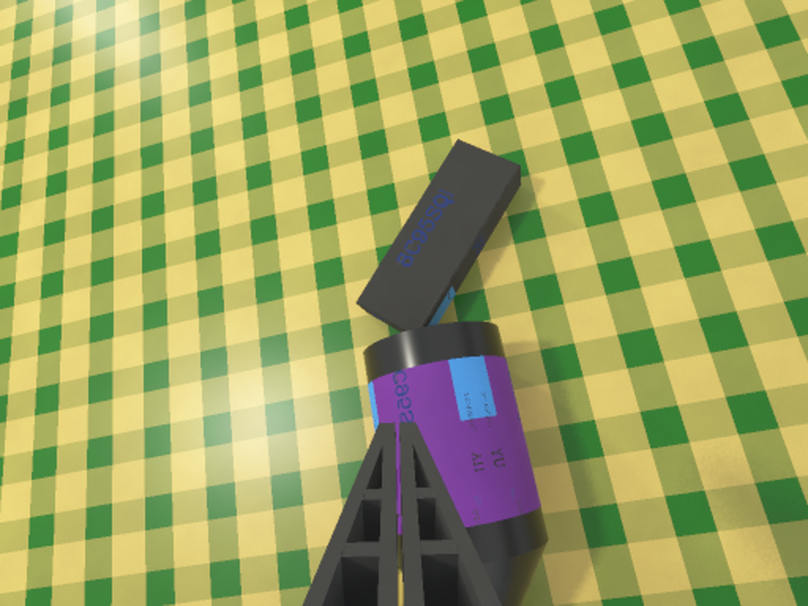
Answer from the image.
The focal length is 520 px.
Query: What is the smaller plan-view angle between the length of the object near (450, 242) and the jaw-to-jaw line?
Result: 57°
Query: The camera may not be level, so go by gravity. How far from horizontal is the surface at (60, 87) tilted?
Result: 0°
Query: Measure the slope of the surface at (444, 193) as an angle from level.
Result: 0°
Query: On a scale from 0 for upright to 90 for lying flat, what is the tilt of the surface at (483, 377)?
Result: 47°
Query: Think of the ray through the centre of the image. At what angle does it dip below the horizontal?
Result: 70°
